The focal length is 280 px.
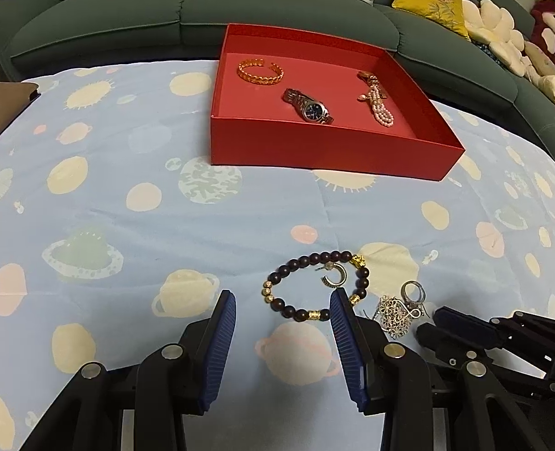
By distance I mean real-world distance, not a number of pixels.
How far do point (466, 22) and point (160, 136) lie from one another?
5.117ft

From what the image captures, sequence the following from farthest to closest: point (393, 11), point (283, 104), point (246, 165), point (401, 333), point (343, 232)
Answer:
point (393, 11), point (283, 104), point (246, 165), point (343, 232), point (401, 333)

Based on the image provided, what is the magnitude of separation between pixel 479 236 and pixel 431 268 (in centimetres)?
9.1

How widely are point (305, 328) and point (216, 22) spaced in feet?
2.75

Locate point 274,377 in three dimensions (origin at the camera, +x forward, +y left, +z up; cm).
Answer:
(14.9, 0.2, -8.9)

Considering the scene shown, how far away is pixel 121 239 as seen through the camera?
7.07 inches

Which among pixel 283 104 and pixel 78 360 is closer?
pixel 78 360

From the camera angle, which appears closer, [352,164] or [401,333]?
[401,333]

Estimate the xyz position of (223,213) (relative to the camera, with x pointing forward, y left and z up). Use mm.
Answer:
(205, 40, 9)

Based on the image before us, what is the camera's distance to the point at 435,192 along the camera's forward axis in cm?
25.9

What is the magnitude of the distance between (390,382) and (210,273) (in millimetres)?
136

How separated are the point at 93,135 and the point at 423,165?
331 millimetres

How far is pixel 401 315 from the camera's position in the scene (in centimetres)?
18.2

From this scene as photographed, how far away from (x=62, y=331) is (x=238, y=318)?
12.2 centimetres

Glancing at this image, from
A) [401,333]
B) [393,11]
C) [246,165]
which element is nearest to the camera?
[401,333]

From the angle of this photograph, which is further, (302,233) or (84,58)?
(84,58)

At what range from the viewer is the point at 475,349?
132 mm

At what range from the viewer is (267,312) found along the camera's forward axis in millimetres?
171

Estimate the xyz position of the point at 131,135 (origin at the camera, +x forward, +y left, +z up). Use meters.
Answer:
(0.236, 0.141, 0.087)

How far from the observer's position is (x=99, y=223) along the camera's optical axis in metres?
0.18

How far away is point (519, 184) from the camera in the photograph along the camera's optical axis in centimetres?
31.8

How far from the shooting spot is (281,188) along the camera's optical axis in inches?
8.91

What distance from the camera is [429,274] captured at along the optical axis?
0.669 feet
